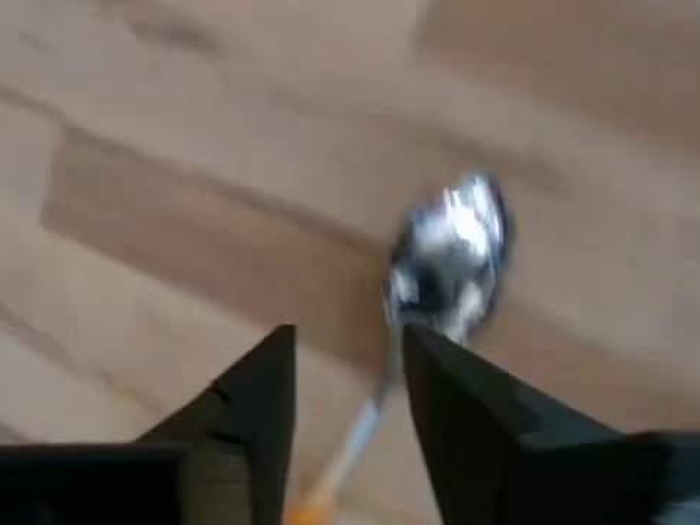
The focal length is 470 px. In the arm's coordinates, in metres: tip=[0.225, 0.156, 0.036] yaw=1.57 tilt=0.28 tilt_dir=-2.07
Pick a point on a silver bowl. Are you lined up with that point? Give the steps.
Silver bowl: at (452, 260)
Where the gripper would land: (377, 285)
Error right in the image ~ 0.023 m
Error up in the image ~ 0.010 m
Image right, in the arm's axes = (cos(yaw), sin(yaw)) = (cos(1.57), sin(1.57)) = (0.001, 1.000)
Image up, in the arm's axes = (-sin(yaw), cos(yaw)) = (-1.000, 0.001)
Move = error right * image right + error up * image up = 0.023 * (0.001, 1.000) + 0.010 * (-1.000, 0.001) = (-0.010, 0.023) m
Goal = tip + move = (0.225, 0.156) + (-0.010, 0.023) = (0.215, 0.179) m
Distance to move = sqrt((-0.010)**2 + 0.023**2) = 0.025 m
Lined up (within 0.02 m)? 0.025 >= 0.02, so no
